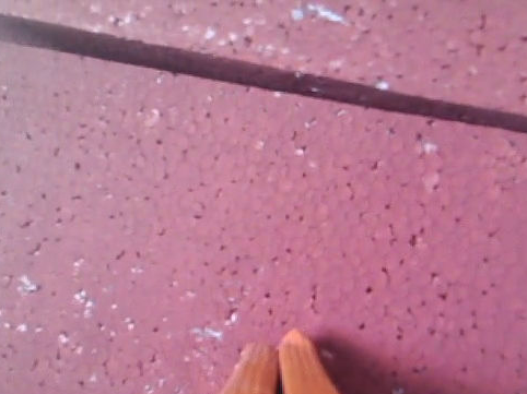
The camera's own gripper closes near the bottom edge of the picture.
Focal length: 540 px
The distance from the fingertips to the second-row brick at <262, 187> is 46 mm.
